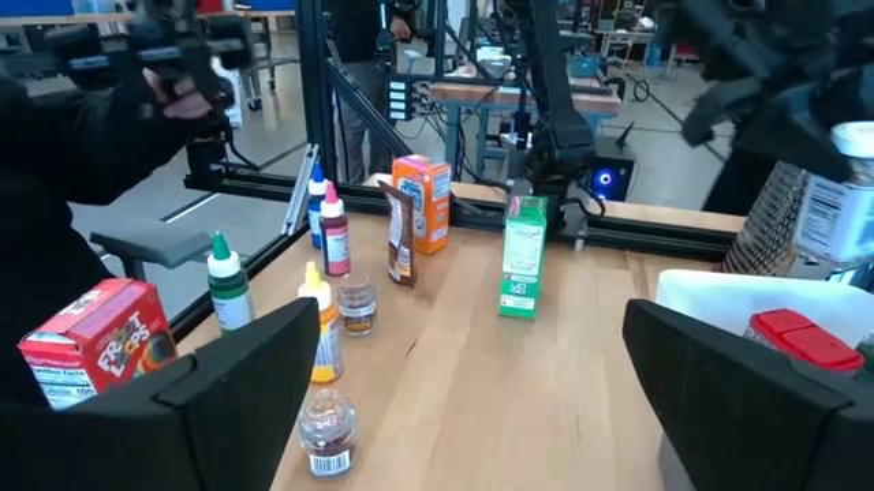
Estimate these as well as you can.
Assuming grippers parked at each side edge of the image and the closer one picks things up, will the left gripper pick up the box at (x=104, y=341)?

yes

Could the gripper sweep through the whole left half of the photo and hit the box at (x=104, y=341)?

yes

